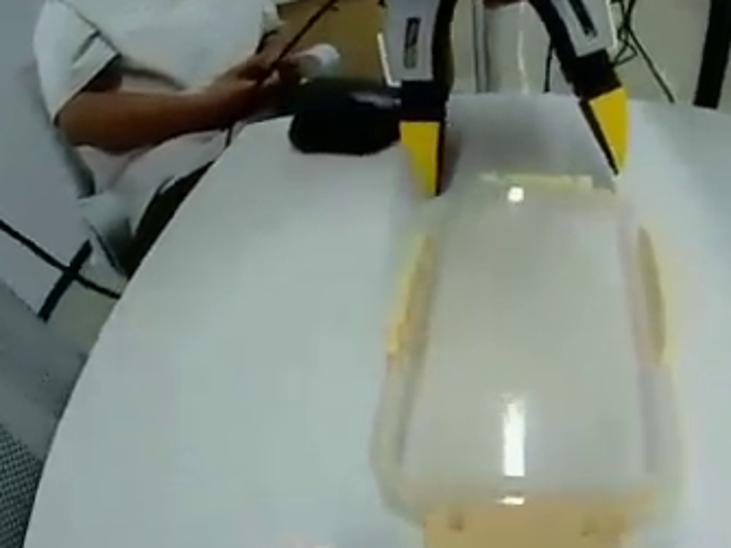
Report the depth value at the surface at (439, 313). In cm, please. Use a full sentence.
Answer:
The photo places the surface at (439, 313) at a depth of 20.2 cm.
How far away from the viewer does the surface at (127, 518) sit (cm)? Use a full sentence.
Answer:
The camera's distance to the surface at (127, 518) comes out to 16.8 cm.
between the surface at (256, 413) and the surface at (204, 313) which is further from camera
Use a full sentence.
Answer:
Of the surface at (256, 413) and the surface at (204, 313), the one farther from the camera is the surface at (204, 313).
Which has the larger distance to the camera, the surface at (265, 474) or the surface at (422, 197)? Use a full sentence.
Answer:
When the surface at (265, 474) and the surface at (422, 197) are compared by camera distance, the farther is the surface at (422, 197).
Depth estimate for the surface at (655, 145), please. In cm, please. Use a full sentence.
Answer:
From where the picture was taken, the surface at (655, 145) is about 27.1 cm away.
